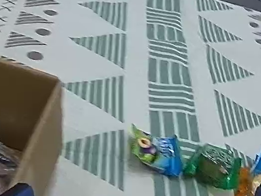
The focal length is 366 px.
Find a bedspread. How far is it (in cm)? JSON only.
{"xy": [178, 48], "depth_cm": 47.2}
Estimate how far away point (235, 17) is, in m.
0.574
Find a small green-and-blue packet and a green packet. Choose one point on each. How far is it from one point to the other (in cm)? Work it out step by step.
Small green-and-blue packet: at (157, 154), depth ≈ 32.0 cm
Green packet: at (215, 165), depth ≈ 32.1 cm
Offset in the image plane ≈ 5.4 cm
Depth offset = 32.1 - 32.0 = 0.1 cm
Total distance = √(offset in the image plane² + depth offset²) = √(5.4² + 0.1²) = 5.4 cm
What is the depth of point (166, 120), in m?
0.385
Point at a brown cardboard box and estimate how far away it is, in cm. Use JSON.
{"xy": [39, 136], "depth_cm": 19.9}
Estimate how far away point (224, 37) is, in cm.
52.5
